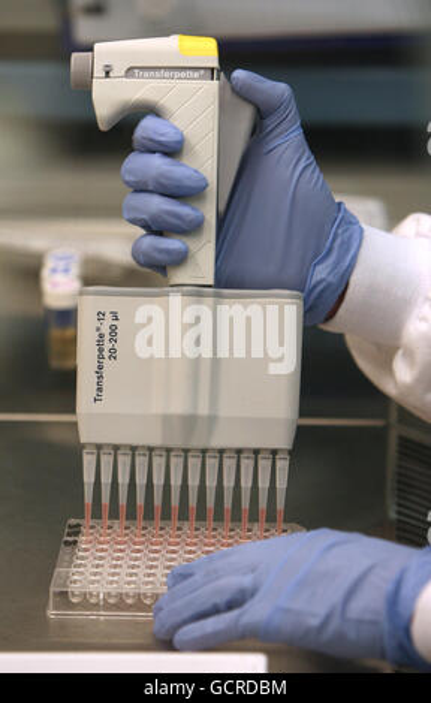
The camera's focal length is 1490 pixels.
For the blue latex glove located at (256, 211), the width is 4.1 inches.
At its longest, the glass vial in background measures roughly 3.3 inches.
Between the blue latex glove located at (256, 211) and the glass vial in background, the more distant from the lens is the glass vial in background.
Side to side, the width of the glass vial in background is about 0.9 inches.
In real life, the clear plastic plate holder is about 4.8 inches long.
